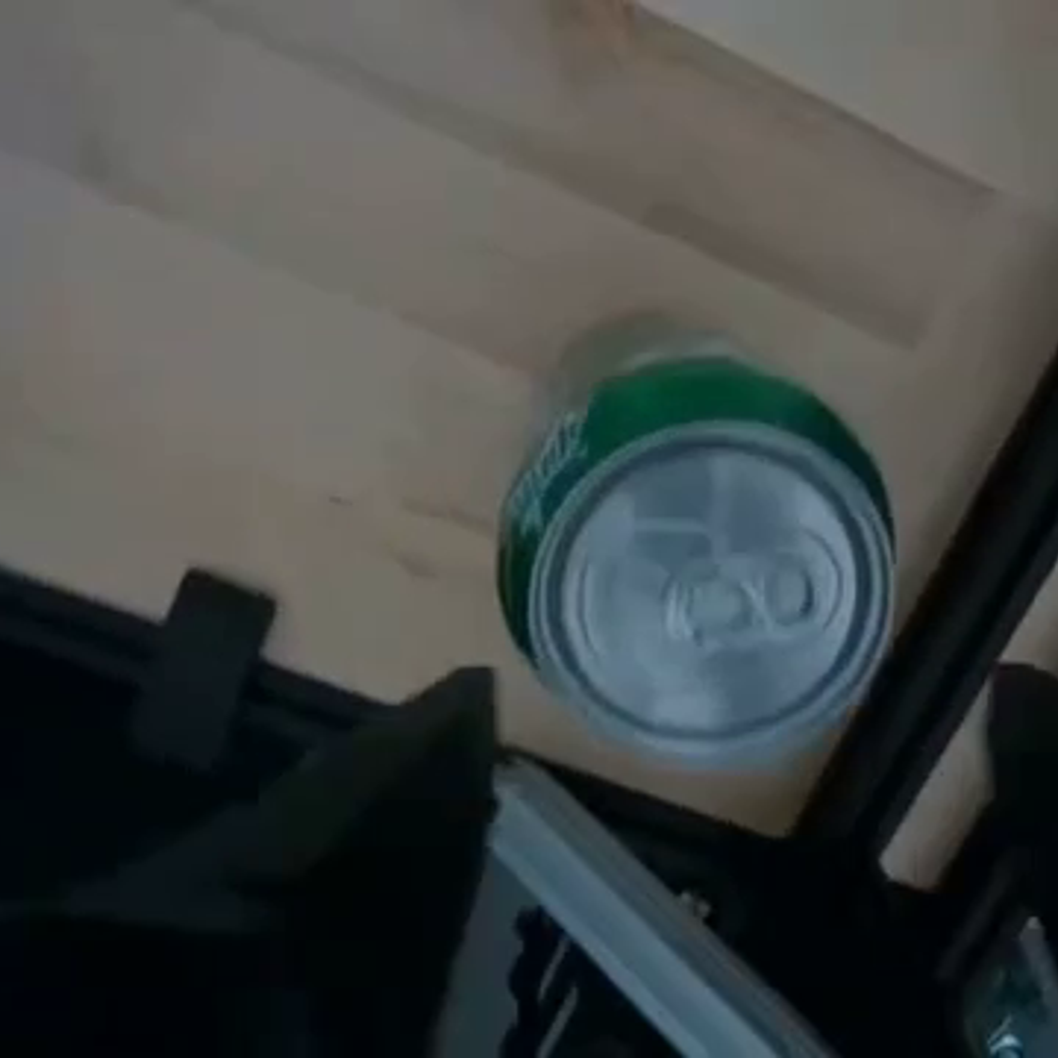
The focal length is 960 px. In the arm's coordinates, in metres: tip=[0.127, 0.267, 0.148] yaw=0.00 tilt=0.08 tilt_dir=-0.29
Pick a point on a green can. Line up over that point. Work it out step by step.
Green can: pixel (706, 559)
Going straight down, the gripper lands at: (702, 578)
Offset right in the picture: about 0.001 m
Offset up in the picture: about 0.003 m
Picture right, in the arm's axes = (cos(yaw), sin(yaw)) = (cos(0.00), sin(0.00)) = (1.000, 0.000)
Picture up, in the arm's axes = (-sin(yaw), cos(yaw)) = (0.000, 1.000)
Move = offset right * picture right + offset up * picture up = 0.001 * (1.000, 0.000) + 0.003 * (0.000, 1.000) = (0.001, 0.003) m
New position = tip + move = (0.127, 0.267) + (0.001, 0.003) = (0.128, 0.270) m
Distance to move = sqrt(0.001^2 + 0.003^2) = 0.003 m
Lined up to begin with (within 0.02 m)? 0.003 < 0.02, so yes
